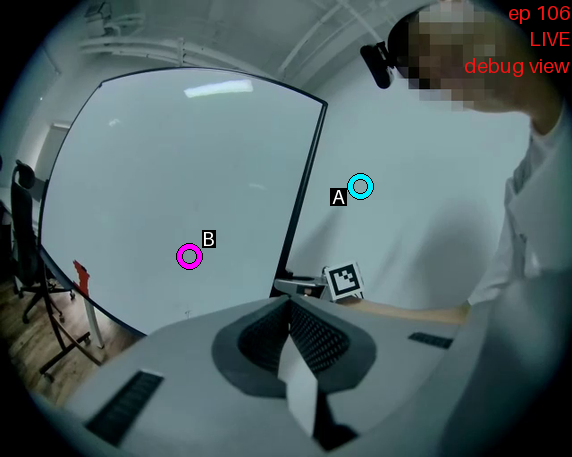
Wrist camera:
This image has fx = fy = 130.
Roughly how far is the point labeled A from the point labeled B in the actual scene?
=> roughly 71.0 cm
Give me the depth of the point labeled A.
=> roughly 58.5 cm
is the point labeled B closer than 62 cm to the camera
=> yes
